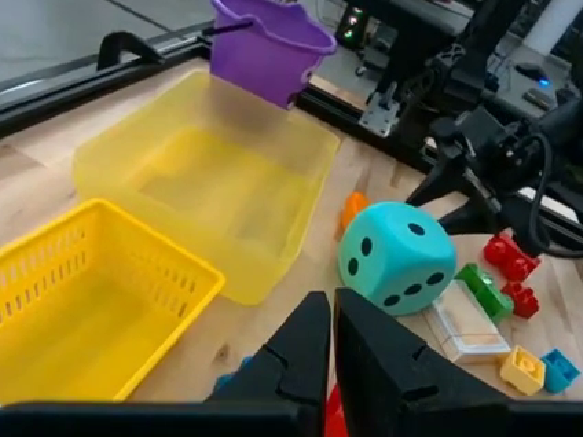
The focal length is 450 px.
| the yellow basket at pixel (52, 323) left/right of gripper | Left |
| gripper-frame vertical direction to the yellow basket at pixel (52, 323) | Down |
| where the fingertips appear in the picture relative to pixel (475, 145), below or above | Below |
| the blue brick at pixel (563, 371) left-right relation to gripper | Right |
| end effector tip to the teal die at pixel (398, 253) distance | 27.5 centimetres |
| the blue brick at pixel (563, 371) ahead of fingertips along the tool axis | 26.1 centimetres |
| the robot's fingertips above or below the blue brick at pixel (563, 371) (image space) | Above |
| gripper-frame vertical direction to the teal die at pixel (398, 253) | Down |
